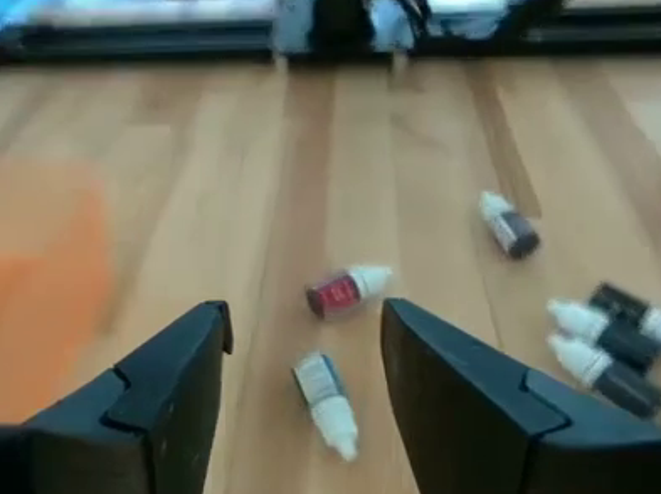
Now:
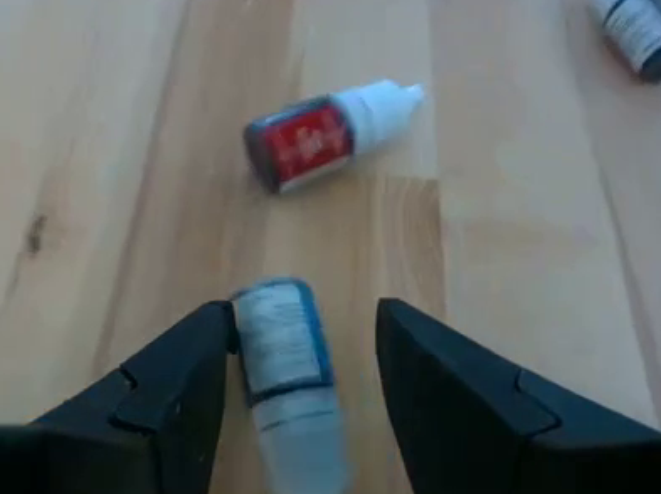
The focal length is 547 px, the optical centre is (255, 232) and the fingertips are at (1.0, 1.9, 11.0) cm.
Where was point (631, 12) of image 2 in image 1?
[498, 225]
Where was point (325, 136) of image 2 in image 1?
[345, 291]
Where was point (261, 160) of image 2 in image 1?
[314, 303]
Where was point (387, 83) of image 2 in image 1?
[375, 264]
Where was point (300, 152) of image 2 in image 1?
[333, 298]
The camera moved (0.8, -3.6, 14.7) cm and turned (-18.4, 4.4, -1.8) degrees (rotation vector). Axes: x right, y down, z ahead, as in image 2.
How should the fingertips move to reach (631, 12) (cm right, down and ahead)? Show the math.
Match in image 1: (498, 225)
Lens distortion: small
Corrected for the turn = (498, 225) rotated by (18.4, -4.4, 1.8) degrees = (464, 53)
Disparity in x = 464 − 631 = -167 px
Pixels from centre = 464 − 255 = 209 px
Depth = (focal length × move right − pixels from centre × move ahead) / disparity = (547 × 0.8 − 209 × 14.7) / (-167) = (437.6 − 3072.3) / (-167) = -2634.7 / (-167) = 15.8 cm
Right of the camera ≈ 11.1 cm
Down from the camera ≈ -6.4 cm
From the fingertips = (right, down, depth) − fingertips = (11.1, -6.4, 15.8) − (1.0, 1.9, 11.0) = (10.1, -8.3, 4.8) cm
Would the fingertips close on that exact spot? no
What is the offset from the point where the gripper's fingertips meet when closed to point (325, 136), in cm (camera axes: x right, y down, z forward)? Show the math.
Match in image 1: (345, 291)
Lens distortion: small, but the shift is too small to rely on once the turn is undone
Estimated depth ≈ 13.3 cm
Right of the camera = (x − centre x) × depth / focal length = (325 − 255) × 13.3 / 547 = 1.7 cm
Down from the camera = (y − centre y) × depth / focal length = (136 − 232) × 13.3 / 547 = -2.3 cm
From the fingertips = (right, down, depth) − fingertips = (1.7, -2.3, 13.3) − (1.0, 1.9, 11.0) = (0.7, -4.2, 2.3) cm
Would the fingertips close on that exact spot? no
